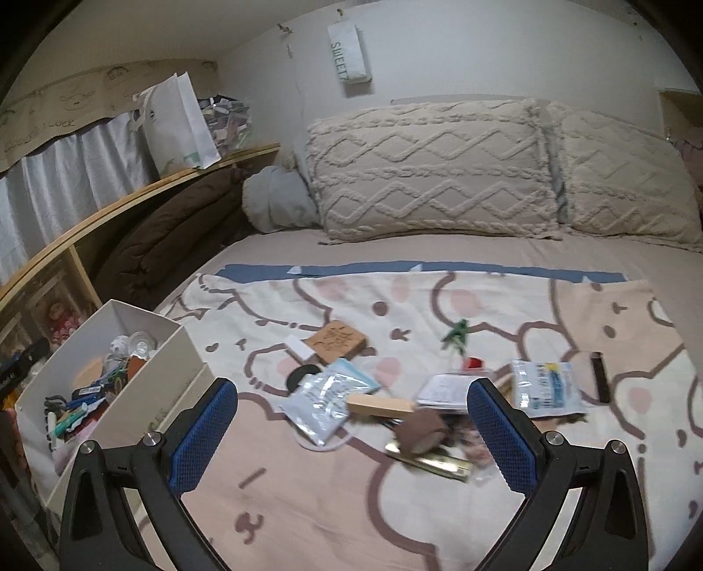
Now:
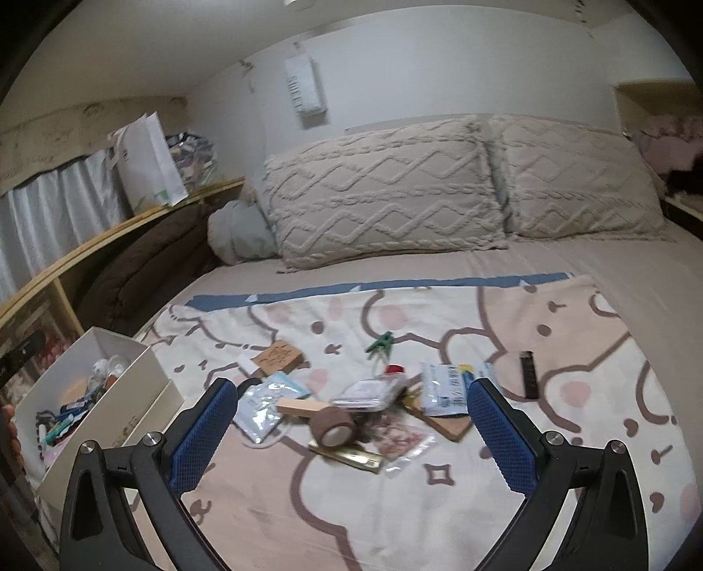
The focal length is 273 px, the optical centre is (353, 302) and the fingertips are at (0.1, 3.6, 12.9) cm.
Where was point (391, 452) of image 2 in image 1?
[483, 458]
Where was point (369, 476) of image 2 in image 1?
[457, 485]
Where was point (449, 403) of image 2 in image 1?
[539, 405]
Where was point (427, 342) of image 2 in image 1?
[503, 334]
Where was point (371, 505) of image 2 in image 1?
[462, 518]
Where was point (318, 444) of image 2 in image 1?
[400, 449]
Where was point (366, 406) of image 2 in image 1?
[457, 408]
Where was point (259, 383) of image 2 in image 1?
[318, 372]
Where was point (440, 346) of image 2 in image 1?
[517, 340]
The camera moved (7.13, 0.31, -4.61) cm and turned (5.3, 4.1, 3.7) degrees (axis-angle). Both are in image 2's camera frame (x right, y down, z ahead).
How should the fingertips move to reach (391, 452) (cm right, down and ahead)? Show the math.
In image 1: (483, 458)
Lens distortion: too large to triangulate
Estimated depth ≈ 23.0 cm
Right of the camera ≈ 3.6 cm
Down from the camera ≈ 14.2 cm
Offset = (right, down, depth) - fingertips = (3.6, 14.2, 23.0) - (0.1, 3.6, 12.9) = (3.5, 10.6, 10.1) cm
Between the fingers? no
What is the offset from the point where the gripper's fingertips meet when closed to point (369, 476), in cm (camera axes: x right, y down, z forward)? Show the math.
In image 1: (457, 485)
Lens distortion: too large to triangulate
Estimated depth ≈ 21.9 cm
Right of the camera ≈ 1.5 cm
Down from the camera ≈ 16.3 cm
Offset = (right, down, depth) - fingertips = (1.5, 16.3, 21.9) - (0.1, 3.6, 12.9) = (1.4, 12.7, 9.0) cm
Between the fingers? no
